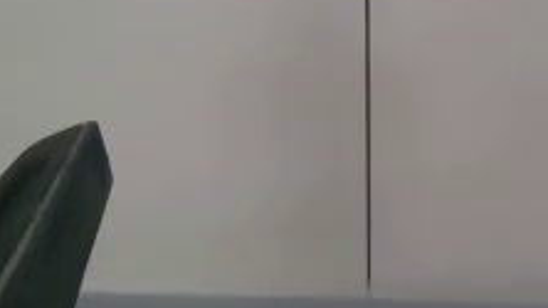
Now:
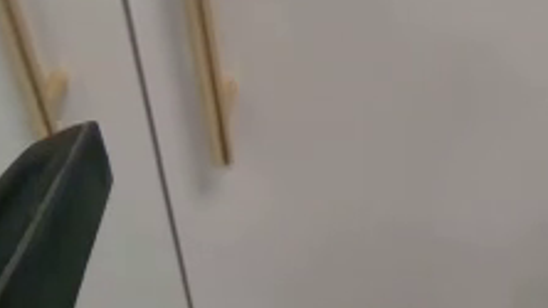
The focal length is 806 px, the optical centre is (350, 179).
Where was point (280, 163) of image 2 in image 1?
out of view
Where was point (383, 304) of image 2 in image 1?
[520, 24]
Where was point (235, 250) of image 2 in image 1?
out of view
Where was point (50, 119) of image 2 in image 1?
out of view
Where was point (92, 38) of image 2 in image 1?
out of view
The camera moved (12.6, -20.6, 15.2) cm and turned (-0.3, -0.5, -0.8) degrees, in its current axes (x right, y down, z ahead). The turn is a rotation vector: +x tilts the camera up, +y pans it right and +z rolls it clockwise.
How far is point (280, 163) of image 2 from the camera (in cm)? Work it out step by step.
Match in image 1: out of view, so can't triangulate
Estimated depth ~ 42.5 cm
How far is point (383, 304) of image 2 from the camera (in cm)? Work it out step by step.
Match in image 1: (520, 24)
Lens distortion: small
Corrected for the turn = (520, 24) rotated by (0.3, 0.5, 0.8) degrees = (530, 22)
Shift in y = 22 - 304 = -282 px
Pixels from centre = 22 - 179 = -157 px
Depth = (focal length * move down - pixels from centre * move ahead) / shift = (806 * (-20.6) - (-157) * 15.2) / (-282) = (-16603.6 - (-2386.4)) / (-282) = -14217.2 / (-282) = 50.4 cm
